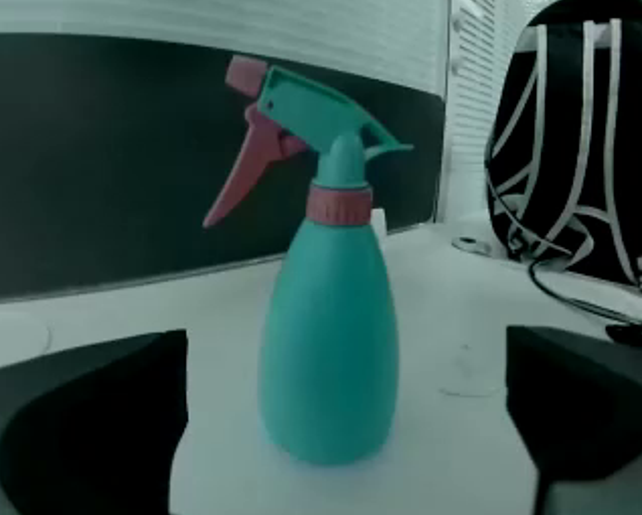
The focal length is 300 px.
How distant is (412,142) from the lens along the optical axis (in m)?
0.46

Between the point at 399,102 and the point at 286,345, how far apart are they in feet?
1.37

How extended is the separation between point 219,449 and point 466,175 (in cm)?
66.7

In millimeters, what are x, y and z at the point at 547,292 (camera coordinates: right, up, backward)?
(279, -57, -328)

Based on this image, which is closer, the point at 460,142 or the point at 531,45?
the point at 531,45

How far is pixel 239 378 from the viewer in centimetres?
21.9

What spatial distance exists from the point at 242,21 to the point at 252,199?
0.22 meters

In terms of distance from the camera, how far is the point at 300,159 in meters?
0.36

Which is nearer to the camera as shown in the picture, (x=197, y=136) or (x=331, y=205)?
(x=331, y=205)

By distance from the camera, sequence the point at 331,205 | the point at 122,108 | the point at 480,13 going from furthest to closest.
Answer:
the point at 480,13 → the point at 122,108 → the point at 331,205

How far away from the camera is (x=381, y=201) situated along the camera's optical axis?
1.531 feet

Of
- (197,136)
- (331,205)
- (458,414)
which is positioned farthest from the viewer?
(197,136)

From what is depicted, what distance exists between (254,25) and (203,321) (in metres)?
0.34

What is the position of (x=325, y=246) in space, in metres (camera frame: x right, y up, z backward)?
(0.002, 0.004, -0.125)

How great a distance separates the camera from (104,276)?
0.29 meters

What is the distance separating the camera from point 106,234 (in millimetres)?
273

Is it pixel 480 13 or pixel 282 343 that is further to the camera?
pixel 480 13

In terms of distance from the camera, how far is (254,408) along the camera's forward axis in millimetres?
196

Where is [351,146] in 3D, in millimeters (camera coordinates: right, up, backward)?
(12, 46, -121)

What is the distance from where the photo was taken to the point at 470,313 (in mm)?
301

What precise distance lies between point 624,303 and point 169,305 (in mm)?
517

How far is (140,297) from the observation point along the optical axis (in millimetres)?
296

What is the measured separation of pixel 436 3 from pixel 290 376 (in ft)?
2.20
